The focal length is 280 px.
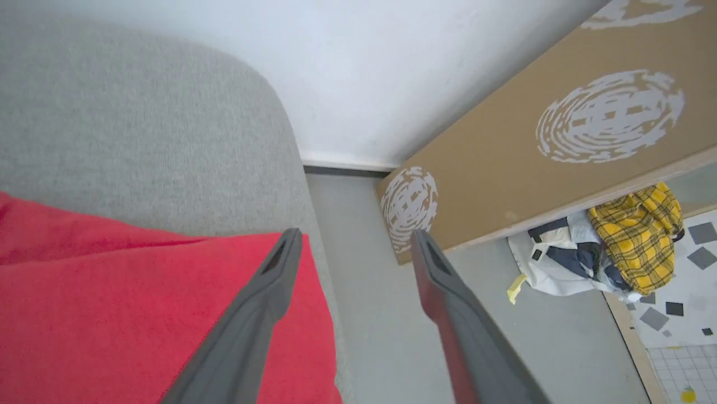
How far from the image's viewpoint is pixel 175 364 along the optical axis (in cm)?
15.8

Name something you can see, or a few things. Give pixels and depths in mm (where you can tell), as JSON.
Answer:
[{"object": "floor", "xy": [369, 303], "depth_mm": 619}, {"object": "garment", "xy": [140, 313], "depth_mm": 157}, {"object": "brown cardboard box", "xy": [538, 151]}]

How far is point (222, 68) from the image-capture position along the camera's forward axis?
0.990 feet

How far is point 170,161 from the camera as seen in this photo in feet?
0.70

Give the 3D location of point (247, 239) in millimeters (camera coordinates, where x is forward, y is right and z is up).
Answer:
(216, -86, -30)

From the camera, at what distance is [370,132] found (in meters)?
0.65

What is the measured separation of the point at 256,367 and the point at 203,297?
0.459 feet

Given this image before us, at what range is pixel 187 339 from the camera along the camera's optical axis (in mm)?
167

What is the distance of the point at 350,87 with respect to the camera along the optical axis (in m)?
0.50

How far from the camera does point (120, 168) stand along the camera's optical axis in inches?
7.47

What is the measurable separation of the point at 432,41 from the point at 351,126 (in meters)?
0.23

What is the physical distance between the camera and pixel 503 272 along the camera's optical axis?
3.072ft

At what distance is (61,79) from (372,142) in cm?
56.3

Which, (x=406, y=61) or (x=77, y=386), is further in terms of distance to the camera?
(x=406, y=61)

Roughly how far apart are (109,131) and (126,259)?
105 mm

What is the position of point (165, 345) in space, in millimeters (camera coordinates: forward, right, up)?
(159, -114, -85)

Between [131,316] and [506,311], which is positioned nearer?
[131,316]

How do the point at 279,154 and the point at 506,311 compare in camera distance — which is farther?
the point at 506,311
